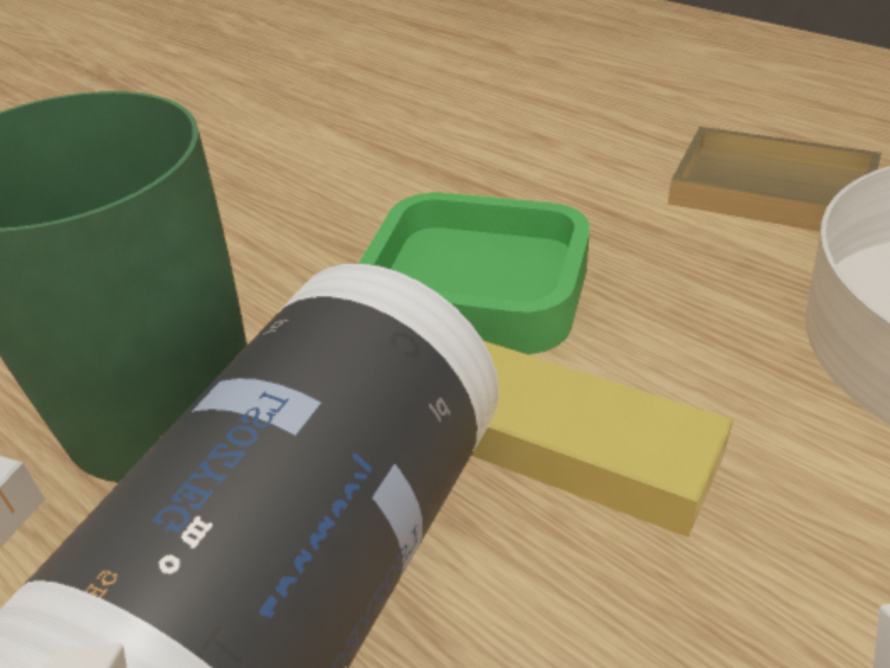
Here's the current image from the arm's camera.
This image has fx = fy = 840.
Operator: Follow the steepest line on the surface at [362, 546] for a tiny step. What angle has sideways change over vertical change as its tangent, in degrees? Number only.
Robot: 25
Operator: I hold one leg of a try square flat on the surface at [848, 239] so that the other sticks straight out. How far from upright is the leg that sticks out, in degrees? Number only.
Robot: 85
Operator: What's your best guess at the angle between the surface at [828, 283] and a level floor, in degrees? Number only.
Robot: 85
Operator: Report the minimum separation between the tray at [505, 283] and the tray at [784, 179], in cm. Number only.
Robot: 5.2
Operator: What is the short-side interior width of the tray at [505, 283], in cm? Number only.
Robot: 5.7
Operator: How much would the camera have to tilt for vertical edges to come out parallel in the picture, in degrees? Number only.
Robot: 40
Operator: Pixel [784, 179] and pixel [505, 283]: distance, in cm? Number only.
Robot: 13.8
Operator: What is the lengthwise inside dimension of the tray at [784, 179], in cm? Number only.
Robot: 6.8
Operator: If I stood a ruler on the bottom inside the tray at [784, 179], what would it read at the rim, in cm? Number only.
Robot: 0.8
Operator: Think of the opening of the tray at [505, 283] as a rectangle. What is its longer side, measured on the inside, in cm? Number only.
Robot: 6.6
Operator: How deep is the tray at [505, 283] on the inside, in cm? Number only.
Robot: 1.3
